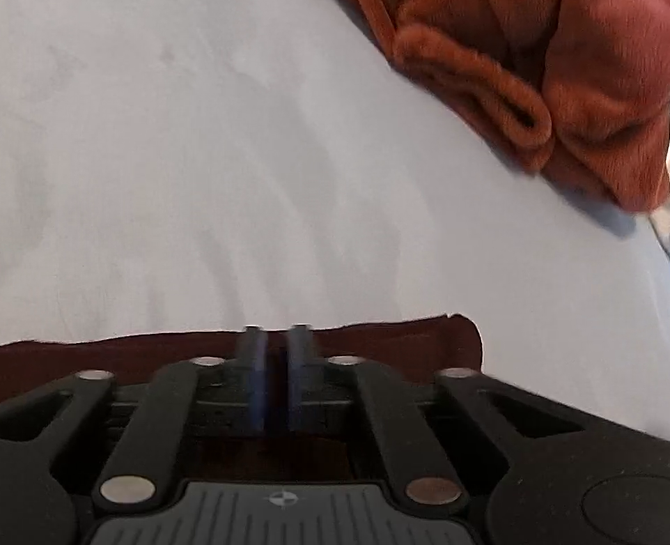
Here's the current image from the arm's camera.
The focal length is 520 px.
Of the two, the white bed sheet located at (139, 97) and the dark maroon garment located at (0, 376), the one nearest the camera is the dark maroon garment.
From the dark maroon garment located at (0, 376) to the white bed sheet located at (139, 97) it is 13.9 cm.
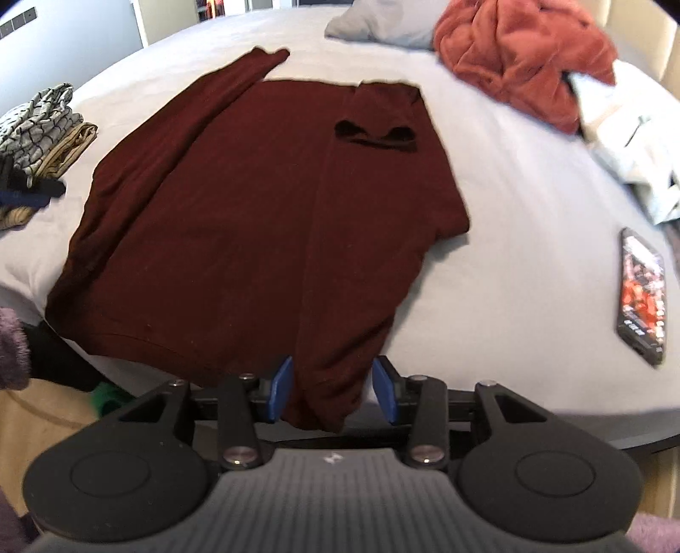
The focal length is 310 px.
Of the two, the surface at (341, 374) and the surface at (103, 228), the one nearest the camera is the surface at (341, 374).
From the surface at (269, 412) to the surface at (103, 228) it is 26.9 cm.
